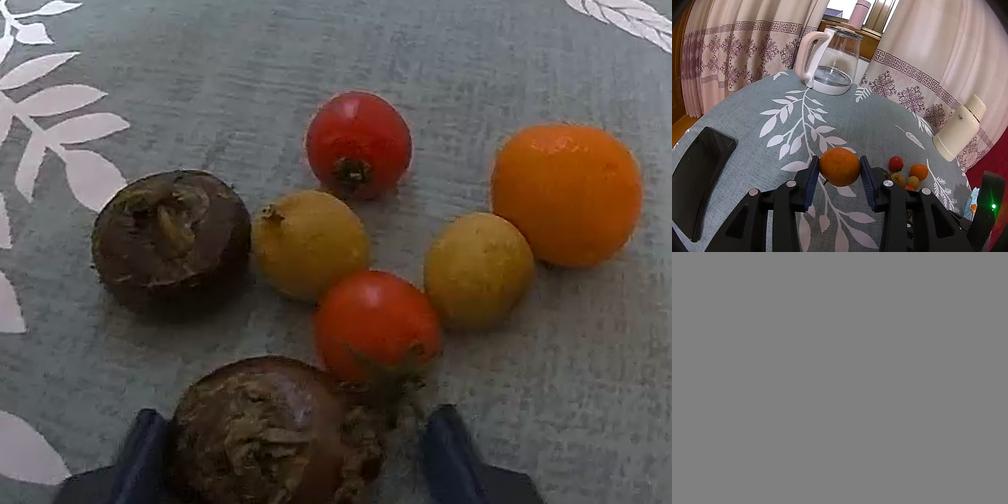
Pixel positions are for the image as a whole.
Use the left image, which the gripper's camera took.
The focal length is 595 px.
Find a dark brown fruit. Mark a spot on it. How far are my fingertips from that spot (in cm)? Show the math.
Where the fingertips would meet: at (301, 431), depth ≈ 12.9 cm
Dark brown fruit: at (274, 461), depth ≈ 10.2 cm
Ahead = object depth - fingertip depth = 10.2 - 12.9 = -2.7 cm
Right of the fingertips ≈ -0.5 cm
Down from the fingertips ≈ -0.2 cm
Distance = √(ahead² + right² + down²) = √((-2.7)² + (-0.5)² + (-0.2)²) = 2.8 cm
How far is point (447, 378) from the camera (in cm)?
13.1
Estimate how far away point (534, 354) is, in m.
0.13
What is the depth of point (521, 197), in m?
0.13
